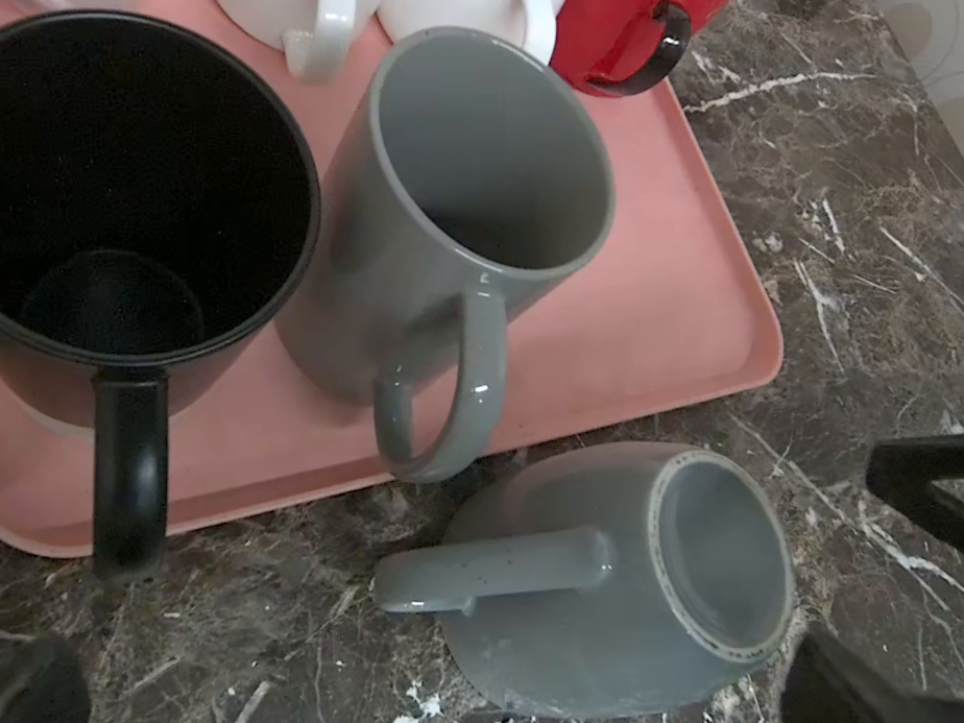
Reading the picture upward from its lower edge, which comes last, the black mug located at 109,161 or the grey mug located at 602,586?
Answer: the black mug
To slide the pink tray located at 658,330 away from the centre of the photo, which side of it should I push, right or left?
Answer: left
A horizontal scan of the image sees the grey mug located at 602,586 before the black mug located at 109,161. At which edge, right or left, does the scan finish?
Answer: left
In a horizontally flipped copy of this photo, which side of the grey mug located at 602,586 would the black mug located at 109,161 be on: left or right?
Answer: right
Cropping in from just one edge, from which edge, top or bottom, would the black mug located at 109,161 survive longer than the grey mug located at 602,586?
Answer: bottom
